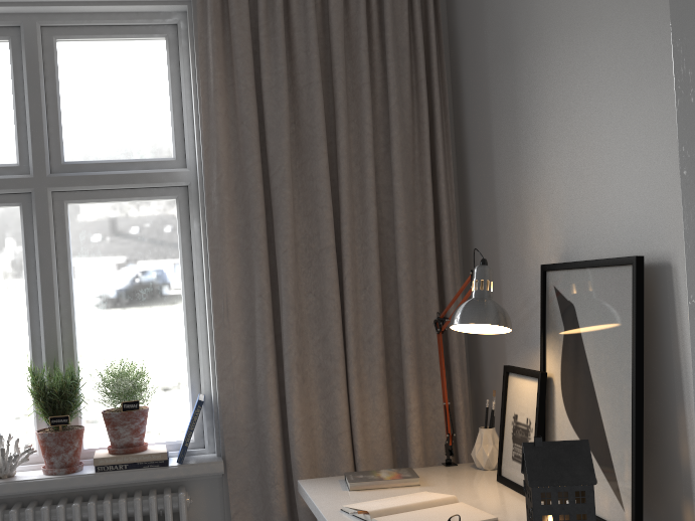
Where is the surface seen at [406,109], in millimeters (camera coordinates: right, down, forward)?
(199, -509, 3039)

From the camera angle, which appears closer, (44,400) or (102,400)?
(44,400)

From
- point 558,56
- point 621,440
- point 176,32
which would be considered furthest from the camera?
point 176,32

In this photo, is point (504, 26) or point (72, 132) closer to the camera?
point (504, 26)

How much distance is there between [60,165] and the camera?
301cm

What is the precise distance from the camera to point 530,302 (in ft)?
8.56

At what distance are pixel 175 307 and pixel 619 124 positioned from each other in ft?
5.43

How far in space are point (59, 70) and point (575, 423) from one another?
2.05 meters

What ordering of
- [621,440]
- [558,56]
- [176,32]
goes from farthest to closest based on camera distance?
[176,32] > [558,56] > [621,440]

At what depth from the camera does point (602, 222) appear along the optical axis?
2.16 m

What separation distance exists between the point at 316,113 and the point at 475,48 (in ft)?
1.83

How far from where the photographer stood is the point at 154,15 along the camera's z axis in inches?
121

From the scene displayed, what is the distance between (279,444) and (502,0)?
1.54 m

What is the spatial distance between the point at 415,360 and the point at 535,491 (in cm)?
116

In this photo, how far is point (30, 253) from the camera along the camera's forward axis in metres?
2.97

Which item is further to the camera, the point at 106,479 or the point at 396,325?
the point at 396,325

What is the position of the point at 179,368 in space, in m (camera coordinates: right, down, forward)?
(-0.59, 0.38, 3.08)

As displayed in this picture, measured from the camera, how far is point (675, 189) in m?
1.86

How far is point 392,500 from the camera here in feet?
7.65

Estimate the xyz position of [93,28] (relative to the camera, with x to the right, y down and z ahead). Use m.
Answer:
(-0.87, -0.79, 3.05)

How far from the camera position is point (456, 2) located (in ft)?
10.2

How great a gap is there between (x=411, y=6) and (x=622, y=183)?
4.26 ft

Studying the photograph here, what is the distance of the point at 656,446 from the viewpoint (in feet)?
6.47
